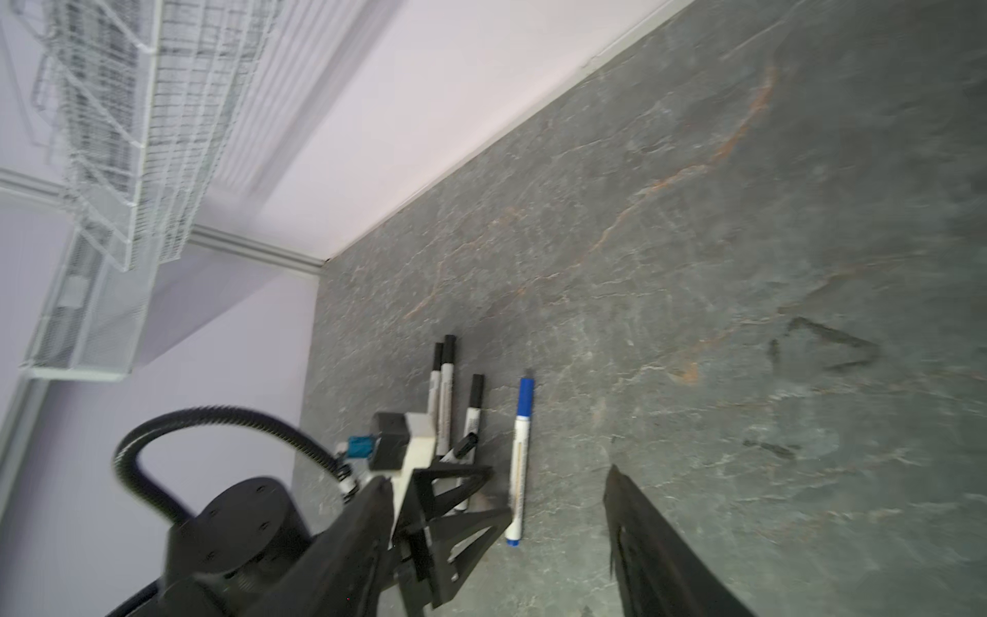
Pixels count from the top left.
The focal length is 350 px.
Along the approach axis, how far is the blue pen cap @ (526,393) ahead of the jaws, in centimeters? A rough figure will do. Leave out the unit.
20
Give the lateral move that would center the gripper on the blue pen cap @ (526,393). I need it in centimeters. A rough figure will do.
right: 3
Should the hand be moved left or right to match up with the black cap @ (478,378)?
left
How far ahead along the tool axis is the black cap @ (478,378) from the TCP, in centimeters? A rough figure will do. Leave out the unit.
25
